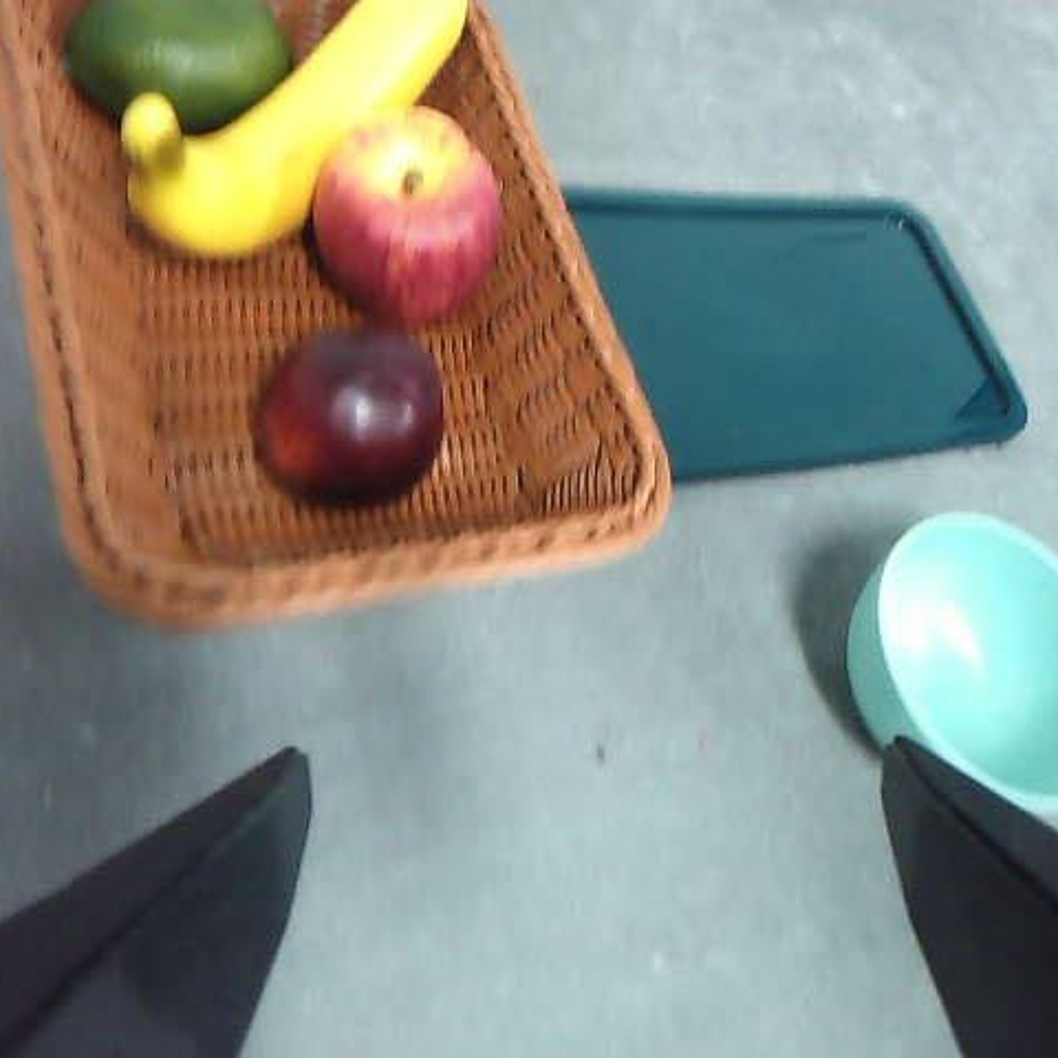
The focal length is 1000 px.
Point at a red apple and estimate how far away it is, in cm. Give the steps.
Pixel: (408, 214)
Endpoints: (340, 284), (477, 147)
Size in pixels = √((477 - 340)² + (284 - 147)²) = 194 px
Physical size ≈ 7.2 cm
Distance = focal length · physical size / size in pixels = 1000 · 7.2 / 194 = 37.1 cm
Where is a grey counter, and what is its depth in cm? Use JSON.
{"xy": [543, 838], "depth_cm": 35.1}
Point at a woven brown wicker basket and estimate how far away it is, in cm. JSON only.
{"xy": [607, 499], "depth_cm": 36.4}
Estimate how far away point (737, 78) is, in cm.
60.2
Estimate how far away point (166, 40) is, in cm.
36.9
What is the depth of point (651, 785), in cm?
37.6
